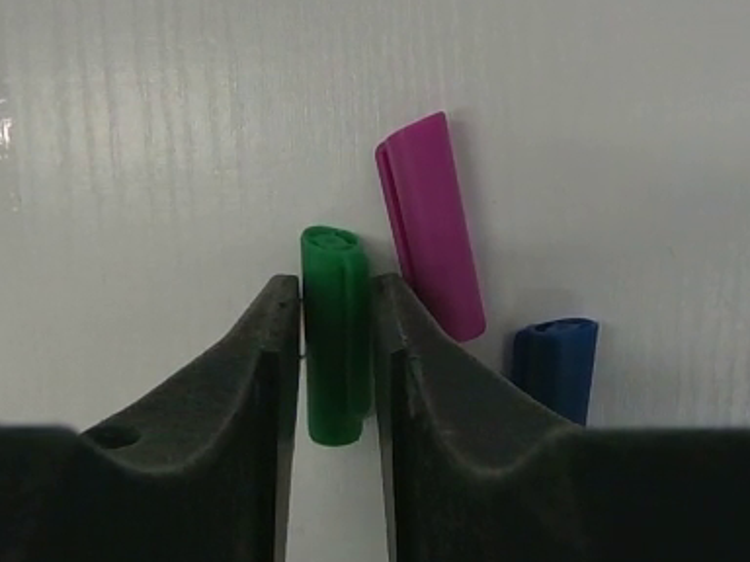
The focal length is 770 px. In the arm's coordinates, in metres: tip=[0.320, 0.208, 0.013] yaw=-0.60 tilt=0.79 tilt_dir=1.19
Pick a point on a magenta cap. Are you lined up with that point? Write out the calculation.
Magenta cap: at (416, 155)
Going straight down, the gripper lands at: (335, 290)
Offset right in the picture ≈ 0.017 m
Offset up in the picture ≈ 0.027 m
Picture right, in the arm's axes = (cos(yaw), sin(yaw)) = (cos(-0.60), sin(-0.60)) = (0.825, -0.565)
Picture up, in the arm's axes = (-sin(yaw), cos(yaw)) = (0.565, 0.825)
Move = offset right · picture right + offset up · picture up = 0.017 · (0.825, -0.565) + 0.027 · (0.565, 0.825) = (0.029, 0.013) m
Goal = tip + move = (0.320, 0.208) + (0.029, 0.013) = (0.349, 0.221) m
Distance to move = √(0.029² + 0.013²) = 0.032 m
Lined up (within 0.02 m)? 0.032 ≥ 0.02, so no
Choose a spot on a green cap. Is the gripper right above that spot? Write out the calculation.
Green cap: at (334, 268)
Going straight down, the gripper lands at: (335, 290)
Offset right in the picture ≈ 0.001 m
Offset up in the picture ≈ 0.007 m
Picture right, in the arm's axes = (cos(yaw), sin(yaw)) = (cos(-0.60), sin(-0.60)) = (0.825, -0.565)
Picture up, in the arm's axes = (-sin(yaw), cos(yaw)) = (0.565, 0.825)
Move = offset right · picture right + offset up · picture up = 0.001 · (0.825, -0.565) + 0.007 · (0.565, 0.825) = (0.005, 0.005) m
Goal = tip + move = (0.320, 0.208) + (0.005, 0.005) = (0.325, 0.213) m
Distance to move = √(0.005² + 0.005²) = 0.007 m
Lined up (within 0.02 m)? 0.007 < 0.02, so yes
